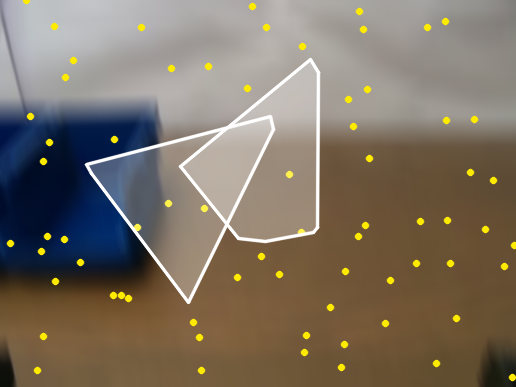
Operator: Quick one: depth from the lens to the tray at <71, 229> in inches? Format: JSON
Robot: {"answer_in": 17.2}
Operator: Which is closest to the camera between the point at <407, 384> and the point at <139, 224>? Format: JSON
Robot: {"answer": "point at <407, 384>"}
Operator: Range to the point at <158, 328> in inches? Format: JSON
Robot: {"answer_in": 13.3}
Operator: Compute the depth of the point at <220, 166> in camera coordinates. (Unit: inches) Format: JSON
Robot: {"answer_in": 21.3}
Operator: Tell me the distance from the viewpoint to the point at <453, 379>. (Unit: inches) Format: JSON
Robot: {"answer_in": 11.7}
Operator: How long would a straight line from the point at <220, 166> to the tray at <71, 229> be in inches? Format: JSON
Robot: {"answer_in": 6.8}
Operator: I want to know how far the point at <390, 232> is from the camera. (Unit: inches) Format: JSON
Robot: {"answer_in": 17.0}
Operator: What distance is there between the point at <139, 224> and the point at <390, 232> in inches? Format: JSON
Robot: {"answer_in": 8.3}
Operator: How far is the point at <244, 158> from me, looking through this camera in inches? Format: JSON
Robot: {"answer_in": 22.0}
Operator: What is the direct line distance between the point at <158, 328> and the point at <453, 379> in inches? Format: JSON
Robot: {"answer_in": 7.4}
